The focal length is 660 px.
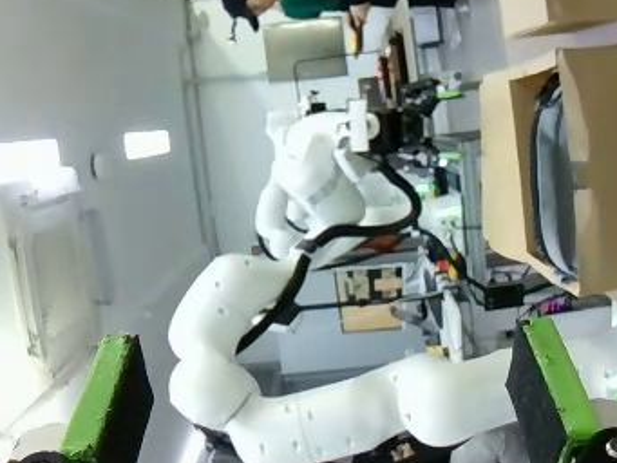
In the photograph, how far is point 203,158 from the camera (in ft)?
19.554

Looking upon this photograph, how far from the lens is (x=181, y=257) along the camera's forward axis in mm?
5267

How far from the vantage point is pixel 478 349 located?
257.1 cm

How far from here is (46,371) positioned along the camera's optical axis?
2865mm

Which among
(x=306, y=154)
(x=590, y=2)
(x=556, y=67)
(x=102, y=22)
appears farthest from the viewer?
(x=102, y=22)

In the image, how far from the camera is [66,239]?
126.28 inches

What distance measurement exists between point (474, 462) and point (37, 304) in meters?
2.045

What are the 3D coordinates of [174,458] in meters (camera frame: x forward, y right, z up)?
(4.306, -0.902, -1.567)

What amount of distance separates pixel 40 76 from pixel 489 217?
2711mm

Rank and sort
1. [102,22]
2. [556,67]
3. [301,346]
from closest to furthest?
[556,67] < [102,22] < [301,346]

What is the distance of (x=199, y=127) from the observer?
5882mm

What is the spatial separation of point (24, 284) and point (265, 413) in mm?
2111

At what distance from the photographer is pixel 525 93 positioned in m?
0.757

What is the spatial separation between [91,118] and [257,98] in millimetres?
2415

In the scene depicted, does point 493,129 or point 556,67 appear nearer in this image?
point 556,67

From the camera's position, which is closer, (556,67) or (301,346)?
(556,67)

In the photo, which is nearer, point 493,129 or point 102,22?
point 493,129

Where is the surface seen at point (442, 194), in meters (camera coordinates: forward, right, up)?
(2.576, 0.529, 0.142)

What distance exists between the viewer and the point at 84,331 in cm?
332.8

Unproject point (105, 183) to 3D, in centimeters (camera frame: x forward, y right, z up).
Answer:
(380.9, -120.5, 27.5)

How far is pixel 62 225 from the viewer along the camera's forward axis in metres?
3.157

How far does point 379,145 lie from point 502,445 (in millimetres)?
2067

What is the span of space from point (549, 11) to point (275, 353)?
5.274 metres
